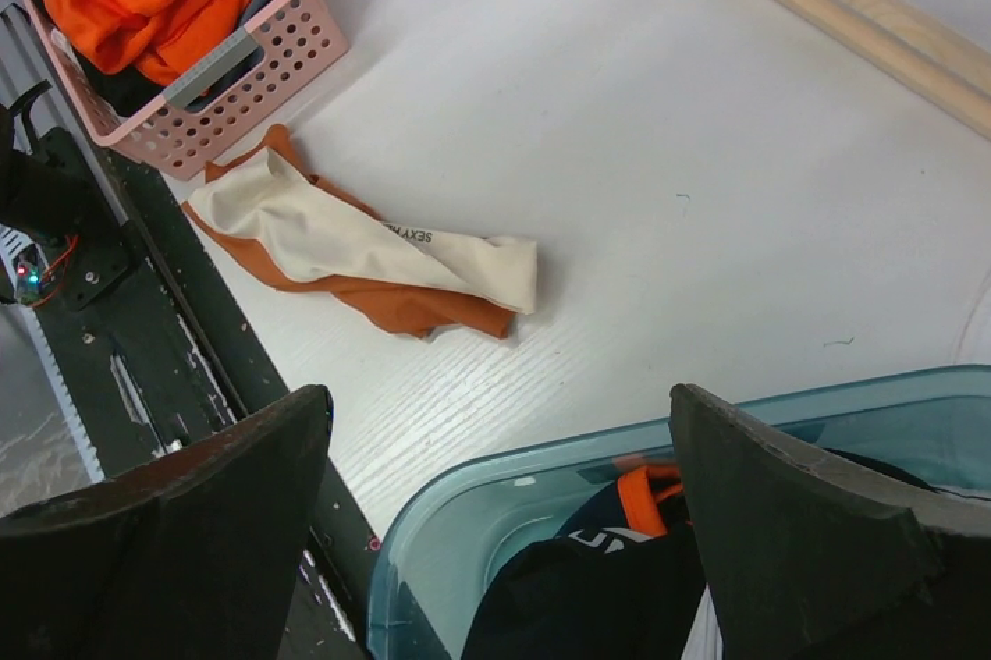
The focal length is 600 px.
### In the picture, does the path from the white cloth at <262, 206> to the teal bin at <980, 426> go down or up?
down

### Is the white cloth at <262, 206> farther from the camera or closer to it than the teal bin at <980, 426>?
farther

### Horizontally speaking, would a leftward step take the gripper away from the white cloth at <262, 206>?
nope

